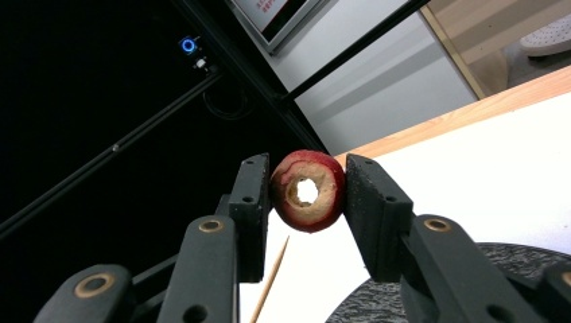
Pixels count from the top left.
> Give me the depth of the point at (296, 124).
153 cm
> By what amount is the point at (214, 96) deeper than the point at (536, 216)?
121 cm
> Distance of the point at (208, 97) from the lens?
138 cm
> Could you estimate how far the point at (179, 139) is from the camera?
125 cm
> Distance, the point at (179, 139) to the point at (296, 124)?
59 cm
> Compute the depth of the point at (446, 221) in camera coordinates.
7 cm
